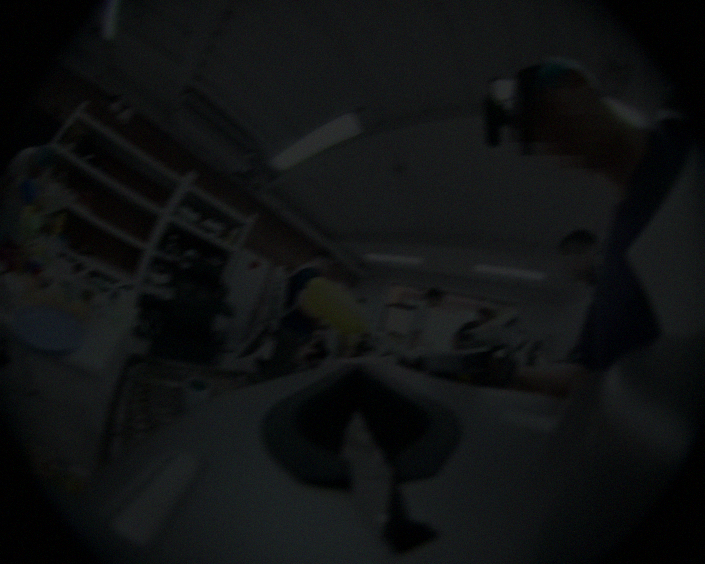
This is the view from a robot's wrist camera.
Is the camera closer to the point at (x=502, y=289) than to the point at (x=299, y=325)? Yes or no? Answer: no
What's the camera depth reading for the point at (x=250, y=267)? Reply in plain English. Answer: The camera is separated from the point at (x=250, y=267) by 2.10 meters.
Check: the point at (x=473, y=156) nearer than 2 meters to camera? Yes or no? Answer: yes
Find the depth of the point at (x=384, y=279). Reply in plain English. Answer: The point at (x=384, y=279) appears at a camera distance of 4.83 meters.
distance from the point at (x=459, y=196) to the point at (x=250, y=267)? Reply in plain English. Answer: Between the point at (x=459, y=196) and the point at (x=250, y=267), the distance is 2.87 meters.
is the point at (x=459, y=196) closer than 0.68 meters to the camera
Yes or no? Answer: no
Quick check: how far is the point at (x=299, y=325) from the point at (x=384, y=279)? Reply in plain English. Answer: Between the point at (x=299, y=325) and the point at (x=384, y=279), the distance is 3.85 meters.
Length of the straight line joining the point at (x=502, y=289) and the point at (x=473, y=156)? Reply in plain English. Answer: The 3D distance between the point at (x=502, y=289) and the point at (x=473, y=156) comes to 3.40 meters.
